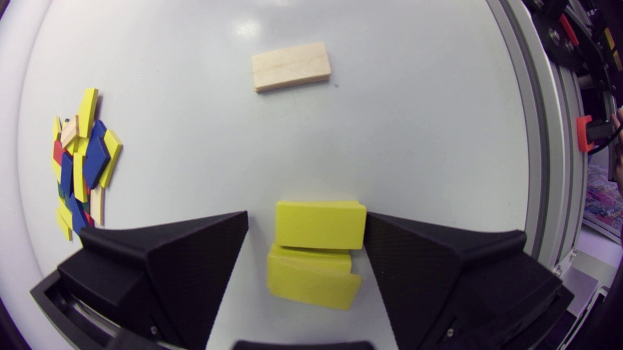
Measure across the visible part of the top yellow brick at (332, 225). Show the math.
Physical size: about 4.2 cm
Opposite edges: (275, 225), (365, 225)
Size in the image = 365 - 275 = 90 px
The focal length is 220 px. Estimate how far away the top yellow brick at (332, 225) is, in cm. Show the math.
Distance from the camera = focal length * physical size / size in the image = 220 * 4.2 / 90 = 10.3 cm
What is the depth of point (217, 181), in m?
0.12
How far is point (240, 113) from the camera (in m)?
0.12
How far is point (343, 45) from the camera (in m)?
0.11
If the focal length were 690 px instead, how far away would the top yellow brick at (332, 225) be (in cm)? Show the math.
Distance from the camera = focal length * physical size / size in the image = 690 * 4.2 / 90 = 32.2 cm
